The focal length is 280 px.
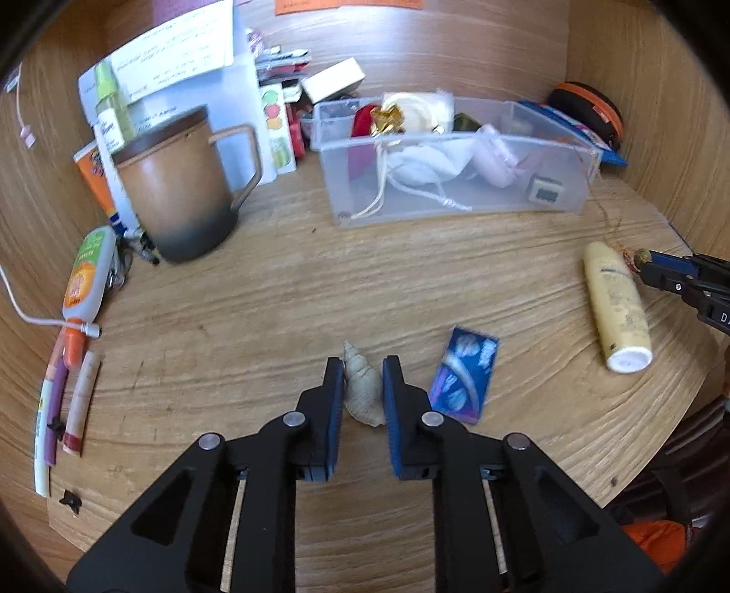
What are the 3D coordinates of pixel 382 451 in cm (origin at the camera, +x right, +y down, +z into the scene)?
(0.8, 7.0, 11.2)

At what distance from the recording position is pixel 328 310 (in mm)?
167

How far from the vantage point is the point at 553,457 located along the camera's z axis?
9.7 cm

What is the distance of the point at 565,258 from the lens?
184 mm

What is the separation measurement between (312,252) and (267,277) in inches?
1.50

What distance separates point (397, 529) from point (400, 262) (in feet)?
0.52

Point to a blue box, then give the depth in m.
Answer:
[465,378], 0.124 m

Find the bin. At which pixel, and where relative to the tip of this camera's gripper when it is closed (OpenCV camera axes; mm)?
(456,205), offset (76, -108, 84)

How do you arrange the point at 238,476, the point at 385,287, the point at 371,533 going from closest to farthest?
the point at 238,476
the point at 371,533
the point at 385,287

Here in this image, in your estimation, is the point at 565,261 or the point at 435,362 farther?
the point at 565,261

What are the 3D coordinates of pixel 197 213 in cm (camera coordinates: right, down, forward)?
(-13.0, -6.4, 18.3)

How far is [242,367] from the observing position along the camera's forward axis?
0.14 metres

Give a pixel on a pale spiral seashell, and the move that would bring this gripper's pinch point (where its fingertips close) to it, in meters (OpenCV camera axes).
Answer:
[363, 394], offset (0.000, 0.009, -0.013)

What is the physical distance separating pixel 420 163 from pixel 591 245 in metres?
0.15

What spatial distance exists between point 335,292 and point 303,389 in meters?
0.07

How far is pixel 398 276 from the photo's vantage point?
18.2 cm

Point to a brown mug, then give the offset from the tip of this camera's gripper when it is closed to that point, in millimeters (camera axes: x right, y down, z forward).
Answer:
[182, 192], offset (-134, -111, 34)

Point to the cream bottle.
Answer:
(617,306)

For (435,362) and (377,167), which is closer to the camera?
(435,362)

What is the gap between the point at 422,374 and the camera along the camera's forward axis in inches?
5.36

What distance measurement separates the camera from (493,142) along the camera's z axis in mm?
166

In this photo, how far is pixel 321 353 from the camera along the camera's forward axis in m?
0.15
